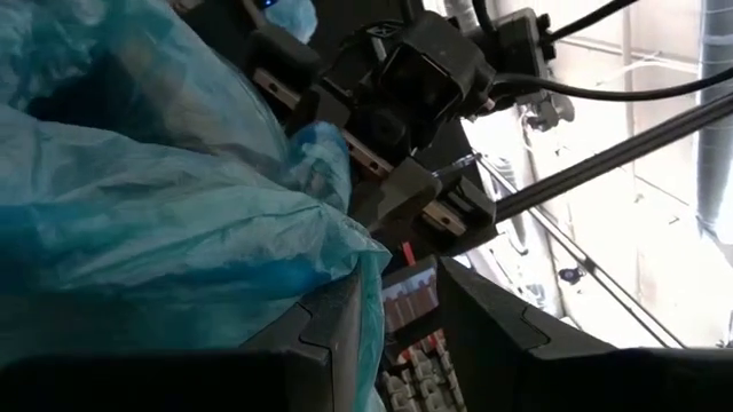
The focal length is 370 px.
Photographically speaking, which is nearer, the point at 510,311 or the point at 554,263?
the point at 510,311

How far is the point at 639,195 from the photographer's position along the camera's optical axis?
2943 mm

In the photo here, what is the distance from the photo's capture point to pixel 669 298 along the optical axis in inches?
119.48

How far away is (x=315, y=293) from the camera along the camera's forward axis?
0.080m

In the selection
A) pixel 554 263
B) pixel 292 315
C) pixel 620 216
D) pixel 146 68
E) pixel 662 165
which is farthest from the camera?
pixel 554 263

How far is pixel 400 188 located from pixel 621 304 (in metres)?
4.243

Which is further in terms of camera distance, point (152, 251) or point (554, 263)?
point (554, 263)

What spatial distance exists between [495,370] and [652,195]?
3507 mm

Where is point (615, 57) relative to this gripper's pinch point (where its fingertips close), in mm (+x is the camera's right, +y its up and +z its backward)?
(1808, 1143, -2599)

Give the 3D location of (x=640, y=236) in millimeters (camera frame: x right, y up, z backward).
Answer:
(2291, -224, -3099)

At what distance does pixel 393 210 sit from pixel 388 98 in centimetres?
6.0

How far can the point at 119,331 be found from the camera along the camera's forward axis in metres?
0.078

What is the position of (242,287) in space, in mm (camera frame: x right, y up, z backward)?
(-28, -17, -82)

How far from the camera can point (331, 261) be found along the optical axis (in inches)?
3.51

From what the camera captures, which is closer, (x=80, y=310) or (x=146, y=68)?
(x=80, y=310)

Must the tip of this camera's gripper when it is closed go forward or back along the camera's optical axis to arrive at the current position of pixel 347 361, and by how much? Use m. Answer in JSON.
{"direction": "back", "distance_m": 0.033}

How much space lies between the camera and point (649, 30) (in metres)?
2.387

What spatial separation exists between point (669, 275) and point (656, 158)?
0.967 metres

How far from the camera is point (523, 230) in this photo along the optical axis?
3885mm

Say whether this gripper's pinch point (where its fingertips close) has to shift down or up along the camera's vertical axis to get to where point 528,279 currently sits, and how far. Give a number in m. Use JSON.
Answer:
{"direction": "down", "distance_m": 0.746}

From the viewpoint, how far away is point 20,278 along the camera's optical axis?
7.0cm

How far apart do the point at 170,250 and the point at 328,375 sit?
4.3cm

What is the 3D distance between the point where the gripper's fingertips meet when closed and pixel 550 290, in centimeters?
457.8

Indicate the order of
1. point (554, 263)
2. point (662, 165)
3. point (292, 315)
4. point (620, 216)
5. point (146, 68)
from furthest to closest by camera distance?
point (554, 263) > point (620, 216) > point (662, 165) > point (146, 68) > point (292, 315)

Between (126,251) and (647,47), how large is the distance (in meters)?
3.255

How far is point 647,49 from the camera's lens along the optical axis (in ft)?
8.113

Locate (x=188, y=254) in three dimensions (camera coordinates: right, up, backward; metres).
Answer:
(-0.037, -0.009, -0.076)
